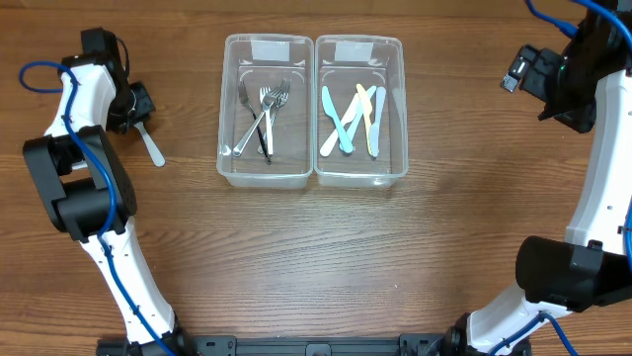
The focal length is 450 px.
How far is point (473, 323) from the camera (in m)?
0.685
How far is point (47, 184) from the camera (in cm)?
54.2
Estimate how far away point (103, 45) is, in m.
0.767
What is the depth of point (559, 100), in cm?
60.3
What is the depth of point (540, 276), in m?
0.484
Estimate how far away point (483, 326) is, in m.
0.657
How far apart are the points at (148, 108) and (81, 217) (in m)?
0.369
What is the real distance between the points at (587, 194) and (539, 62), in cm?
23.1
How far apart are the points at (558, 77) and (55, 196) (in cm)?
64.9
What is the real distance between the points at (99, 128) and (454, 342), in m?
0.604
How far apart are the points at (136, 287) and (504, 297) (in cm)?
50.3
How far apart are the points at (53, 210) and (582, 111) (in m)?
0.701
